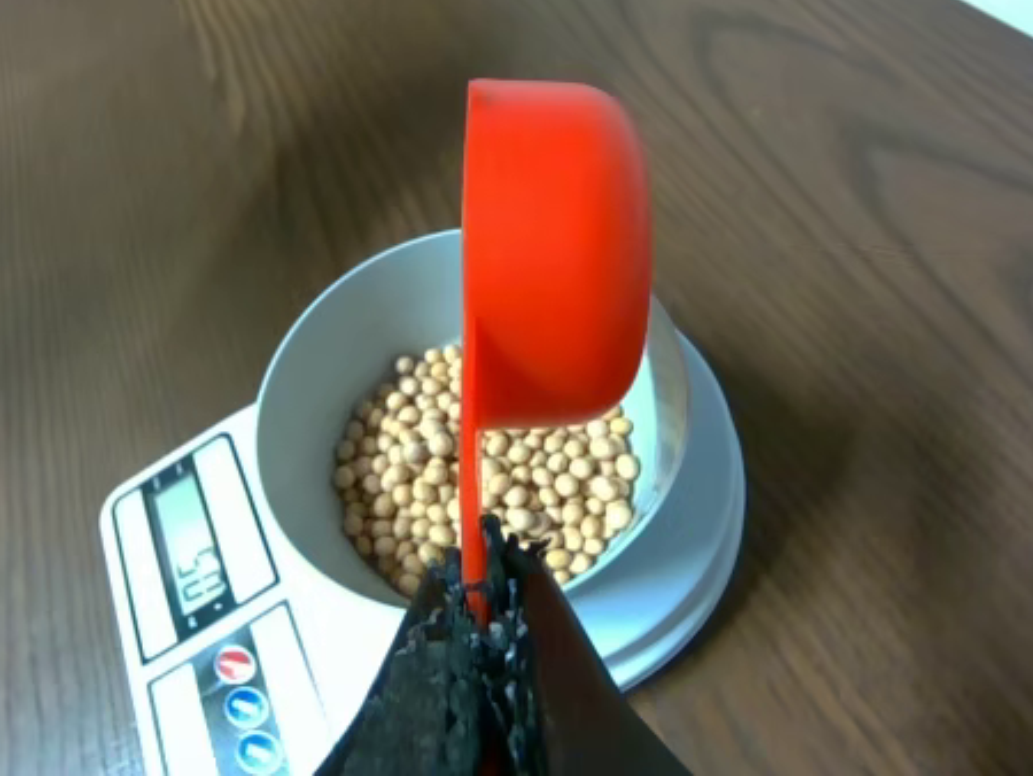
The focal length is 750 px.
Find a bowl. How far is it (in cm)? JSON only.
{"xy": [384, 315], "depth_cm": 24.4}
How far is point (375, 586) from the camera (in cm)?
20.0
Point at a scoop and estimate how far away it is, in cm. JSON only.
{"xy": [556, 226], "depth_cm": 10.1}
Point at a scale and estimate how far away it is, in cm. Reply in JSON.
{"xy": [255, 641], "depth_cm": 24.3}
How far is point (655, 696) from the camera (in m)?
0.230
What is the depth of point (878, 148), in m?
0.331
